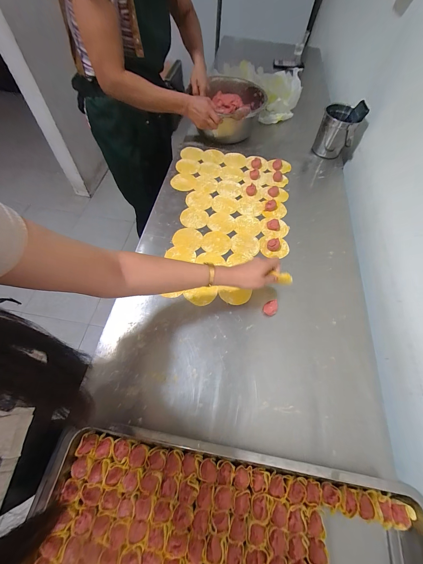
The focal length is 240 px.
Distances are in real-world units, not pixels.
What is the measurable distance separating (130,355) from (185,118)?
0.952 metres

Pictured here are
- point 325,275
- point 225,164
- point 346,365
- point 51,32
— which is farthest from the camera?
point 51,32

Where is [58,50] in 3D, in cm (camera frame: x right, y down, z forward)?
(-71.4, -107.8, 111.0)

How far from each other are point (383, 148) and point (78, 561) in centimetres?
124.1

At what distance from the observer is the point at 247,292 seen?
23.25 inches

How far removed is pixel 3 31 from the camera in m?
1.094

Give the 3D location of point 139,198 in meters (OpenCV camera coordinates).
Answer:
(-0.330, -0.381, 1.093)

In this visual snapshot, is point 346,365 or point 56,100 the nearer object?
point 346,365

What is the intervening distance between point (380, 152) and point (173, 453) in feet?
3.500

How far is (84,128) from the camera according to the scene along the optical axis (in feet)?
4.705

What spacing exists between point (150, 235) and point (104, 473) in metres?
0.530

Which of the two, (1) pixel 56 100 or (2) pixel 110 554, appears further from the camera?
(1) pixel 56 100

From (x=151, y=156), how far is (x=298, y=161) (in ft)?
1.903

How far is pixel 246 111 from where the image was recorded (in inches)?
30.48

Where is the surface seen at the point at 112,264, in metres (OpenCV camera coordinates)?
(-0.146, -0.026, 0.349)

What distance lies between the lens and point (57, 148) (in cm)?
154.9

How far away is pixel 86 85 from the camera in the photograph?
2.625 feet

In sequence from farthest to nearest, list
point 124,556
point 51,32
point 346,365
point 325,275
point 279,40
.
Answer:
1. point 279,40
2. point 51,32
3. point 325,275
4. point 346,365
5. point 124,556

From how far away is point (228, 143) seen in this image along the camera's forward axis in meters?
0.919

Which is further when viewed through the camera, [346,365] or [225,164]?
[225,164]

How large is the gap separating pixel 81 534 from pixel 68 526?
0.022m

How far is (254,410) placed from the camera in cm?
46.7

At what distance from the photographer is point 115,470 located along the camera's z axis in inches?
15.05
